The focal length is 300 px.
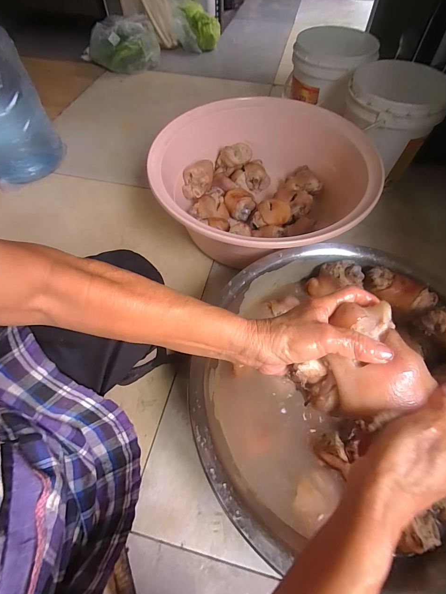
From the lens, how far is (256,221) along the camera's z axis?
0.78 metres

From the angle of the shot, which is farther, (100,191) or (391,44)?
(391,44)

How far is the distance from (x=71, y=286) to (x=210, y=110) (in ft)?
2.65

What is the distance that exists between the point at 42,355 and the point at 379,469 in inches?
11.64

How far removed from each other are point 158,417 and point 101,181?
0.76m

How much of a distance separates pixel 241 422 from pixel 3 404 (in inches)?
13.73

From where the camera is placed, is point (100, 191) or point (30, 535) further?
point (100, 191)

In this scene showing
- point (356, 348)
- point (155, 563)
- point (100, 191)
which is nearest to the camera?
point (356, 348)

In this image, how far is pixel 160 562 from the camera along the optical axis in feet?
1.65

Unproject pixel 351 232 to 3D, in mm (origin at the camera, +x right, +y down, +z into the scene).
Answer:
(398, -200, 889)

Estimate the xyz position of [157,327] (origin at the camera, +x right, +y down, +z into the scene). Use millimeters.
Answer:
(-53, 24, 247)

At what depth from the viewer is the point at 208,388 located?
0.50 metres

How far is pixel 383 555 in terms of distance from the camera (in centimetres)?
17.7

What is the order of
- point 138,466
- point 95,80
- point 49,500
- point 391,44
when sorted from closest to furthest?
point 49,500
point 138,466
point 391,44
point 95,80

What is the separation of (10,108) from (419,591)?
121.9cm

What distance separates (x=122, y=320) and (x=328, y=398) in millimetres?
181

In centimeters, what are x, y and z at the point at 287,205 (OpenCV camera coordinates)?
(17.4, -24.8, 77.7)

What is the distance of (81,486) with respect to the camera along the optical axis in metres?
0.34

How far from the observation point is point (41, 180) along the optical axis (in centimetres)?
97.6

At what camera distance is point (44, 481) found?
26.2cm

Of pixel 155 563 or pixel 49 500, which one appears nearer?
pixel 49 500

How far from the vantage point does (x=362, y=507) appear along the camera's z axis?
0.19 m

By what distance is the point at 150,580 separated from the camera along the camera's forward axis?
19.35 inches
